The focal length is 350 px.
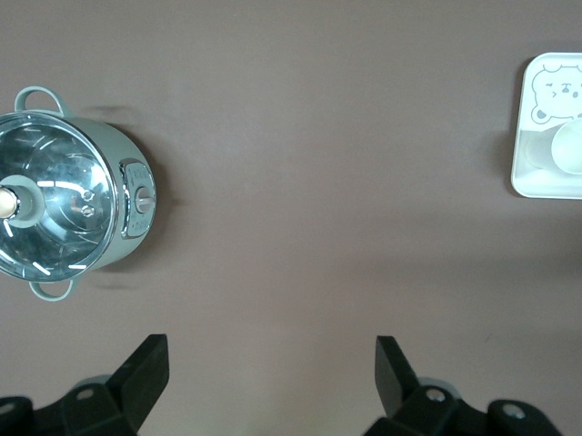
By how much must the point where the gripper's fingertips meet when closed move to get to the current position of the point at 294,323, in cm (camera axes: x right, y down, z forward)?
(1.1, 12.1, 47.0)

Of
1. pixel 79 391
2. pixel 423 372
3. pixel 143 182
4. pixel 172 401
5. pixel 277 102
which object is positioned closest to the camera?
pixel 79 391

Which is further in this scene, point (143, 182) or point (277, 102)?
point (277, 102)

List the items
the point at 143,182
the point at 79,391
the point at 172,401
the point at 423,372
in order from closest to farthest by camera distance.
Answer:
the point at 79,391
the point at 143,182
the point at 423,372
the point at 172,401

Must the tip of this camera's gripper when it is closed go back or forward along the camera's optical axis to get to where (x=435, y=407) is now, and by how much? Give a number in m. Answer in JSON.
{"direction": "back", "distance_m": 0.065}

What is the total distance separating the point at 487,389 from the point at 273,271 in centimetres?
44.0

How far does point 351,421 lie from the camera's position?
0.65 meters

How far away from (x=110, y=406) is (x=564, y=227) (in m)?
0.69

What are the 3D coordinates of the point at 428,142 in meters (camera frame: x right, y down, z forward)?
(0.220, -0.130, 0.572)

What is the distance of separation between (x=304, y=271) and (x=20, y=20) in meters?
0.64

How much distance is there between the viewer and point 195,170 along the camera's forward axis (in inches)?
23.87

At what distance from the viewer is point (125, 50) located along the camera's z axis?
0.58 m

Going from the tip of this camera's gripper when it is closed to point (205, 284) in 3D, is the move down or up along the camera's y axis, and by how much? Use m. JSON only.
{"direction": "down", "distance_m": 0.051}

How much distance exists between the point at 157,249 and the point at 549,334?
2.307ft

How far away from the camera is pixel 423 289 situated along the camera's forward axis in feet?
2.00

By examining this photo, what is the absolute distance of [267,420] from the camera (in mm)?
666

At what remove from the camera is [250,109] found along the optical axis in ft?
1.92

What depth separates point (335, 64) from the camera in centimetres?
56.5

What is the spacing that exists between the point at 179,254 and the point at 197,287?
0.222 ft

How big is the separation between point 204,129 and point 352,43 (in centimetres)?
27.9

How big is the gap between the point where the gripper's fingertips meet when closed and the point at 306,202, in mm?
448

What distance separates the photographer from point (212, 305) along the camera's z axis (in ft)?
2.10

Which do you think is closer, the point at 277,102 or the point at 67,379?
the point at 277,102

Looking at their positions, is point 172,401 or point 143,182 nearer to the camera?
point 143,182

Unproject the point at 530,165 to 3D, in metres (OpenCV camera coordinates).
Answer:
(0.378, -0.090, 0.557)

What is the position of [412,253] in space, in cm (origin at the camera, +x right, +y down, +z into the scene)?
(20.2, 5.5, 60.1)

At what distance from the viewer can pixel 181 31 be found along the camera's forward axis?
0.57 meters
